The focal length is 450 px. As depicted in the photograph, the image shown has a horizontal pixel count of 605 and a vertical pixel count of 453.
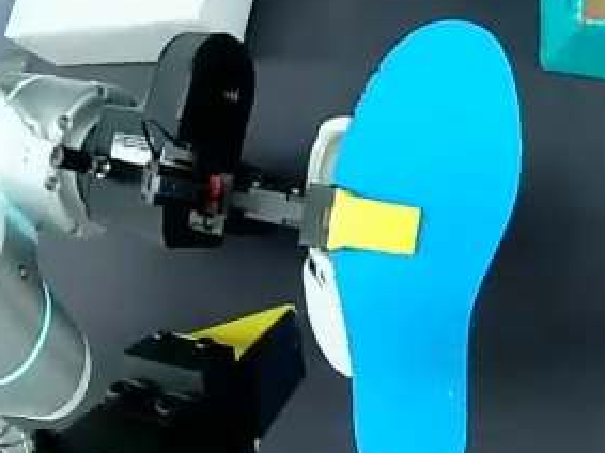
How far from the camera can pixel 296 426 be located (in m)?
0.566

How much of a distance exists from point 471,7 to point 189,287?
0.529 meters

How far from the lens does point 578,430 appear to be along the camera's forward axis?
1.561 ft

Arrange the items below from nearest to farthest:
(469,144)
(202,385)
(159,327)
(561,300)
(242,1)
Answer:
(202,385) < (469,144) < (561,300) < (242,1) < (159,327)

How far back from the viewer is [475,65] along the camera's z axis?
196 mm

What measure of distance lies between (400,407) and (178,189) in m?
0.148

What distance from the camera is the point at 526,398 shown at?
1.617 feet

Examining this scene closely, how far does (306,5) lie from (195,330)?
1.507 ft

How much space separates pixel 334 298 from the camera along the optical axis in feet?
1.531

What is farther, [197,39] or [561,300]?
[561,300]

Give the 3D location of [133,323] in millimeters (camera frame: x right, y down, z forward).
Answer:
(-258, 146, 626)

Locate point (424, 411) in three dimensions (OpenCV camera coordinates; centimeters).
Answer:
(5.5, 9.6, 21.2)

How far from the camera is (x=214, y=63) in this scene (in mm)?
219

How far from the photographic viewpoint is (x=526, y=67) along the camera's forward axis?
0.485 metres

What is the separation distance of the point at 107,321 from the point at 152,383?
0.634 m

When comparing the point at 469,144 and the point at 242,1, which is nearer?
the point at 469,144

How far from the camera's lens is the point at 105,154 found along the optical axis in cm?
22.6

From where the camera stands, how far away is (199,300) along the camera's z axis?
0.596 meters

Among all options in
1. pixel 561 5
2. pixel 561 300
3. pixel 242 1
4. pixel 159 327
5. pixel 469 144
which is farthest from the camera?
pixel 159 327

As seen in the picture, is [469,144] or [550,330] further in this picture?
[550,330]

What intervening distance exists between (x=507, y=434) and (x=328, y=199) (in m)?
0.483

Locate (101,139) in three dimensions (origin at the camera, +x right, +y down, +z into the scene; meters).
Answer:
(-0.115, -0.041, 0.230)

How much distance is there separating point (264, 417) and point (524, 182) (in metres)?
0.488
